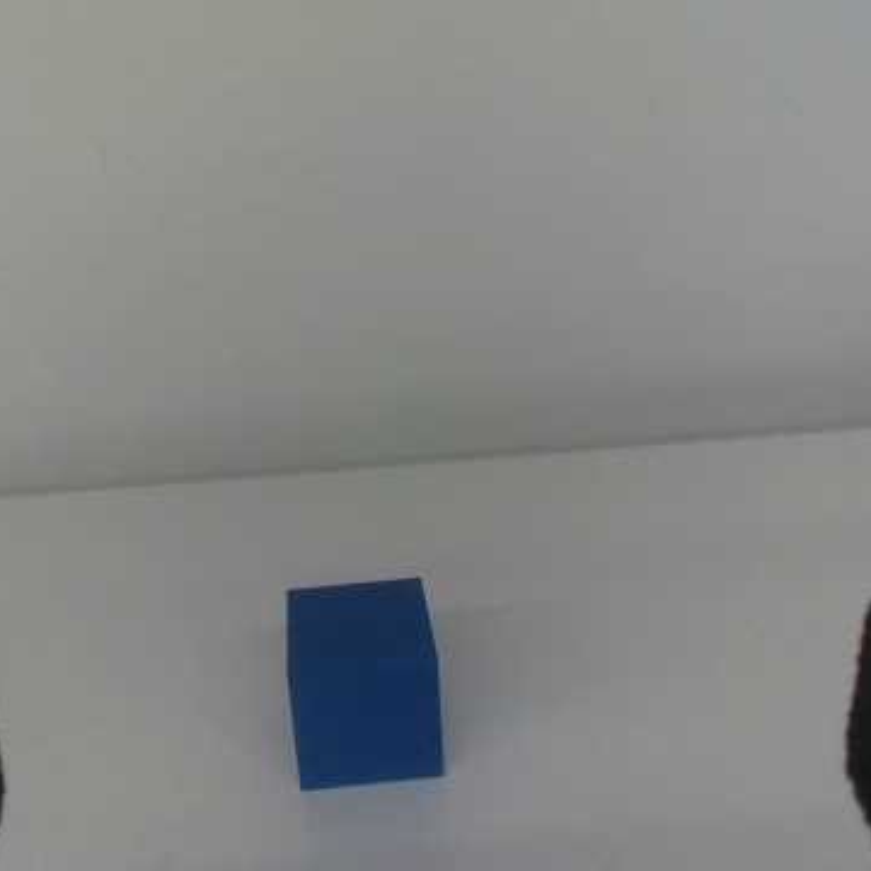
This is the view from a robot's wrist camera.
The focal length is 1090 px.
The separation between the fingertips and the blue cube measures 24.1 centimeters.
